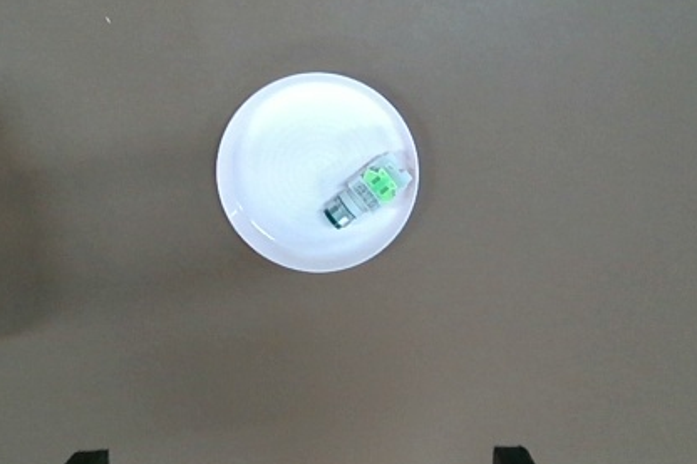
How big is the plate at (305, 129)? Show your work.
Actual span: about 18.4 cm
Edges: (247, 101), (389, 243)
Span in pixels = sqrt((389 - 247)^2 + (243 - 101)^2) = 201 px
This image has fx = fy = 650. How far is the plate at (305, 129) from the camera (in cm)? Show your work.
Depth = focal length * actual span / span in pixels = 650 * 18.4 / 201 = 59.5 cm
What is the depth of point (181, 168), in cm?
61.0
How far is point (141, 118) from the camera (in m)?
0.599
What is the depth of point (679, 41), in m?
0.578
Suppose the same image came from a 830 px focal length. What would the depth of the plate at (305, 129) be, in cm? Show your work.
Depth = focal length * actual span / span in pixels = 830 * 18.4 / 201 = 76.0 cm
